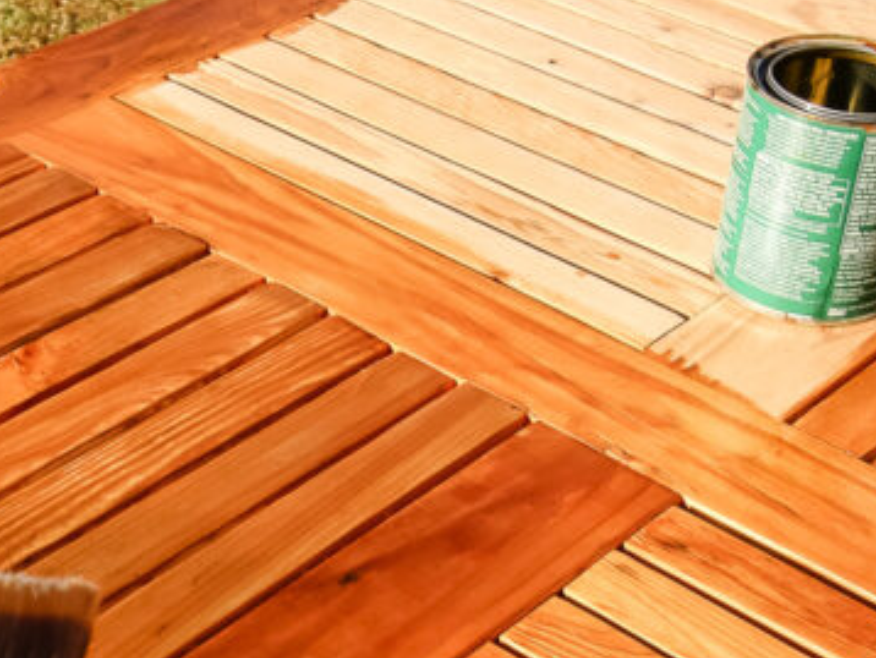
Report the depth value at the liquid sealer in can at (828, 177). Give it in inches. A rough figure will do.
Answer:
41 inches.
